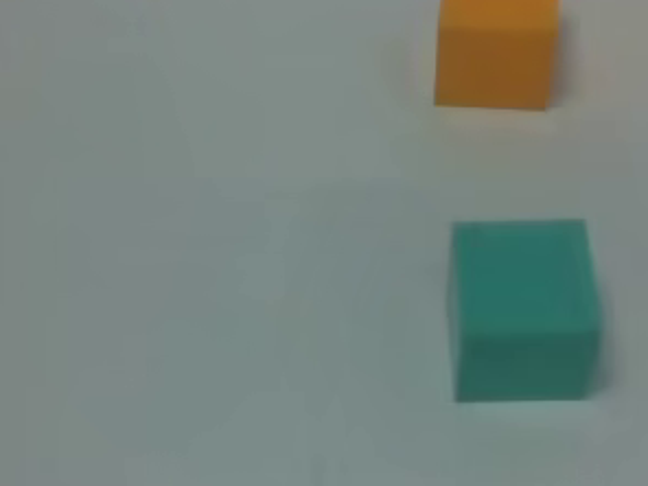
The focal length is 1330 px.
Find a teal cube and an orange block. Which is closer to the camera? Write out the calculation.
Teal cube: pixel (524, 303), depth: about 38.4 cm
Orange block: pixel (500, 3), depth: about 45.6 cm
Depths: 38.4 < 45.6
Answer: teal cube
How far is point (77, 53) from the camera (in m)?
0.499
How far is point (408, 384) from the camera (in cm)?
40.7
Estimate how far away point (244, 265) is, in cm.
43.6
